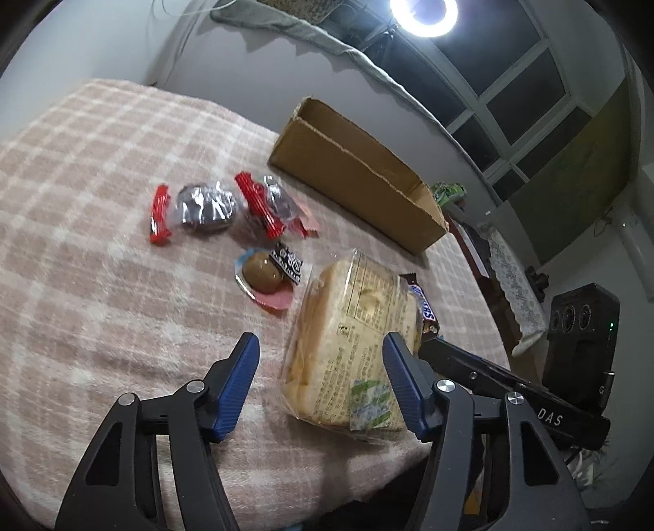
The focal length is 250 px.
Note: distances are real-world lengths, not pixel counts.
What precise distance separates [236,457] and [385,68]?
170.0 centimetres

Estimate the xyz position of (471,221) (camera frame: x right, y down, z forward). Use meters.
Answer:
(0.822, -0.280, 1.204)

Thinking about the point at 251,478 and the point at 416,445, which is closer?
the point at 251,478

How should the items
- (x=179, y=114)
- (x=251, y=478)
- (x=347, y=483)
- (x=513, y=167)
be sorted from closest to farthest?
(x=251, y=478), (x=347, y=483), (x=179, y=114), (x=513, y=167)

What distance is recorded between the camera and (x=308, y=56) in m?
0.513

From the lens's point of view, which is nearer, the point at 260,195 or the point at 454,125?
the point at 260,195

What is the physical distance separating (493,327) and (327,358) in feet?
1.497

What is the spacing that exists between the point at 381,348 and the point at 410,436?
0.330ft

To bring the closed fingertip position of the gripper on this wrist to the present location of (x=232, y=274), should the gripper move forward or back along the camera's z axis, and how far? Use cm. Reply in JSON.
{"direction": "forward", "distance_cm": 3.3}

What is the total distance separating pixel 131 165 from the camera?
153 millimetres

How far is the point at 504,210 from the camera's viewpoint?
107.1 centimetres

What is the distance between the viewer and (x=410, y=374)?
0.084 m

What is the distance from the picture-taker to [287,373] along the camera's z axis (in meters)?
0.138

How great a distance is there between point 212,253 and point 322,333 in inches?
3.68

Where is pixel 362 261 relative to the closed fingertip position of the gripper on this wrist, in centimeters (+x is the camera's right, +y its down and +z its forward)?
(2.6, -4.2, 3.3)

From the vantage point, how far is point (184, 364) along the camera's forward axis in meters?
0.113

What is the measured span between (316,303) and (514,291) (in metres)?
1.325

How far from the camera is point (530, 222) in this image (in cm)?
117.6

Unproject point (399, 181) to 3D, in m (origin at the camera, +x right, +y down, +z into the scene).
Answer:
(0.142, -0.167, 0.433)

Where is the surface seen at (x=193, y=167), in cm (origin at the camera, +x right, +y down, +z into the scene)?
(-11.8, -9.6, 19.5)

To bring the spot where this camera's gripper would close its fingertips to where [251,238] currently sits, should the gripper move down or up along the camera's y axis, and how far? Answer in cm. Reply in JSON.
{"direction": "up", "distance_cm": 6.1}

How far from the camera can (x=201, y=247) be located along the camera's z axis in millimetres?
159

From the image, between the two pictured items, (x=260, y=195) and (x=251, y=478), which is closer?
(x=251, y=478)

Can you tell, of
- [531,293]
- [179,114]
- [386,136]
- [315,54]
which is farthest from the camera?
[531,293]

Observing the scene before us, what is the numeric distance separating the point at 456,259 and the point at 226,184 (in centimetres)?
47.2

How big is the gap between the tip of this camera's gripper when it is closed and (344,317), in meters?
0.018

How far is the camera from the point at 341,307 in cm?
14.1
